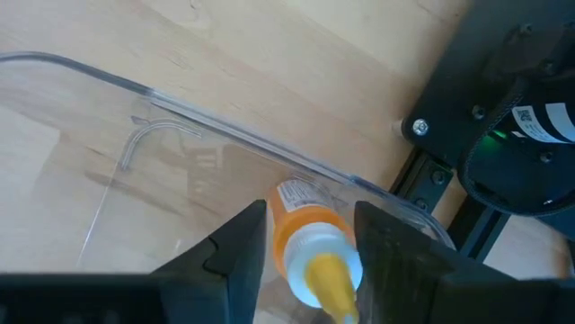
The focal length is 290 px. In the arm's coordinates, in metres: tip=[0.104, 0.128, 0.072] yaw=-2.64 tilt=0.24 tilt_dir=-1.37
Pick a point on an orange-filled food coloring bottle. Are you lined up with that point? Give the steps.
Orange-filled food coloring bottle: pixel (305, 224)
Where the gripper would land: (310, 202)
Offset right in the image ≈ -0.003 m
Offset up in the image ≈ -0.006 m
Image right, in the arm's axes = (cos(yaw), sin(yaw)) = (cos(-2.64), sin(-2.64)) = (-0.877, -0.481)
Image up, in the arm's axes = (-sin(yaw), cos(yaw)) = (0.481, -0.877)
Move = offset right × image right + offset up × image up = -0.003 × (-0.877, -0.481) + (-0.006) × (0.481, -0.877) = (0.000, 0.007) m
Target = tip + move = (0.104, 0.128) + (0.000, 0.007) = (0.104, 0.135) m
Length of the move = √(0.000² + 0.007²) = 0.007 m
Lined up (within 0.02 m)? 0.007 < 0.02, so yes
